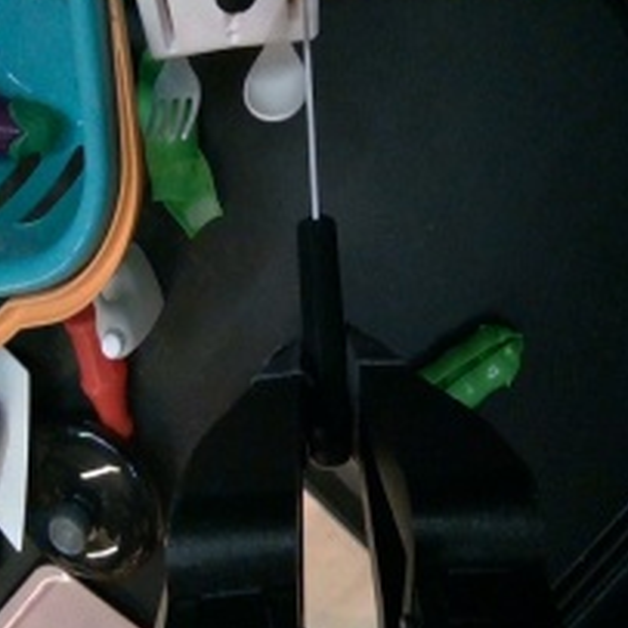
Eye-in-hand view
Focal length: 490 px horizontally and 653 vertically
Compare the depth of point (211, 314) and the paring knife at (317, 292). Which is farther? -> point (211, 314)
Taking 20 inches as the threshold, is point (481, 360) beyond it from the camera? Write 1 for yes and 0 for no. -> 0
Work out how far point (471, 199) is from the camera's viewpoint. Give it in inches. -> 12.3
